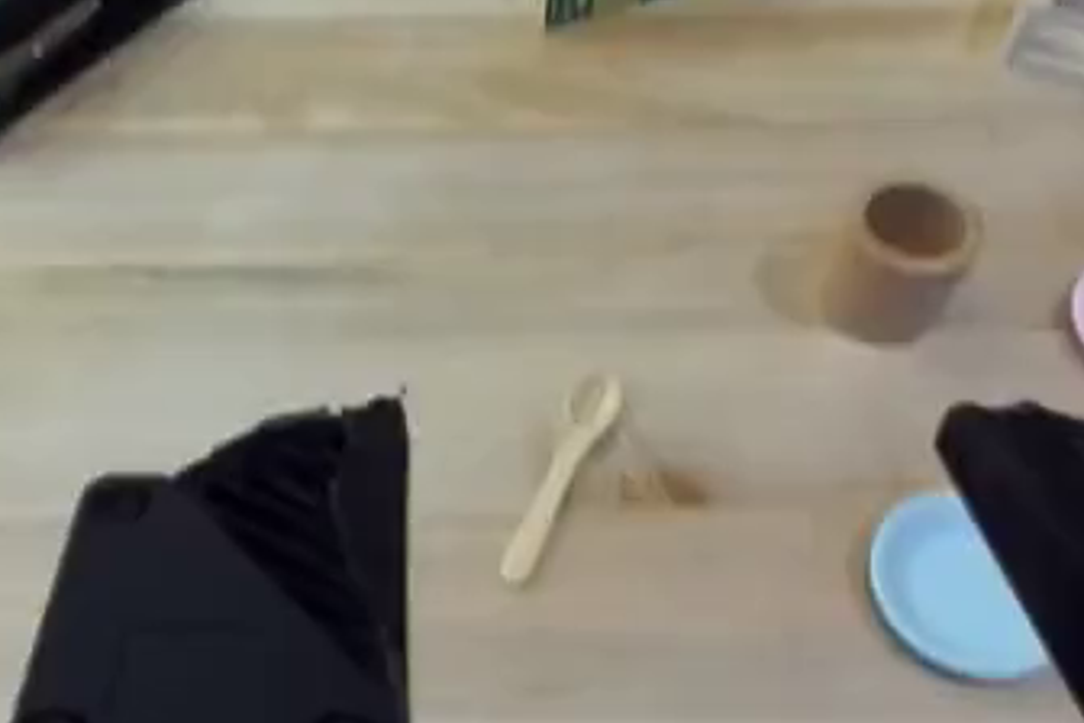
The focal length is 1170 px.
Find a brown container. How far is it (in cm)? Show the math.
Pixel: (911, 237)
Endpoints: (853, 334), (942, 192)
Size in the image = sqrt((942 - 853)^2 + (334 - 192)^2) = 168 px
True size: about 7.4 cm
Depth = focal length * true size / size in the image = 1170 * 7.4 / 168 = 51.5 cm
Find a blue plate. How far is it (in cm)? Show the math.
Pixel: (946, 601)
Endpoints: (894, 509), (988, 678)
Size in the image = sqrt((988 - 894)^2 + (678 - 509)^2) = 193 px
True size: about 7.3 cm
Depth = focal length * true size / size in the image = 1170 * 7.3 / 193 = 44.3 cm
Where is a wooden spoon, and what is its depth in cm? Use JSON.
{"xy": [595, 398], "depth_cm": 53.2}
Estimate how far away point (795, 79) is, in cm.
64.6
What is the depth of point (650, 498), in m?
0.504
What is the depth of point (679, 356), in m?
0.544
